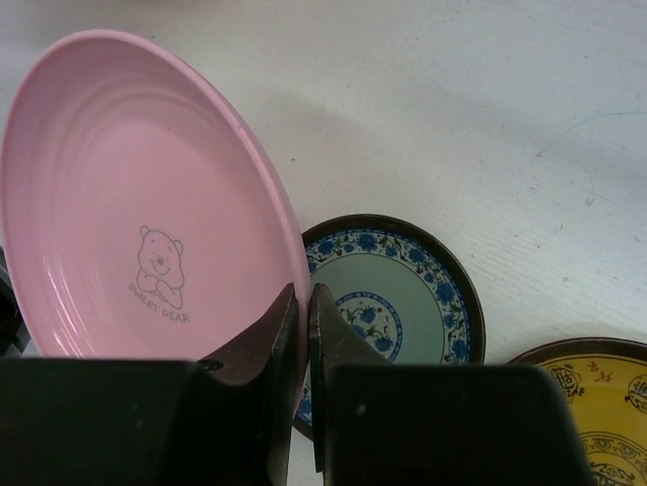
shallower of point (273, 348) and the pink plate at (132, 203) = Point (273, 348).
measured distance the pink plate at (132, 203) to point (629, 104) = 283 millimeters.
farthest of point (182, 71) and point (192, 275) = Point (192, 275).
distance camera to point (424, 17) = 286 millimeters.
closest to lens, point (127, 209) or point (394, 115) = Point (127, 209).
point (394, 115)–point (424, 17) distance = 77 millimeters.
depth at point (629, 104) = 232 millimeters.
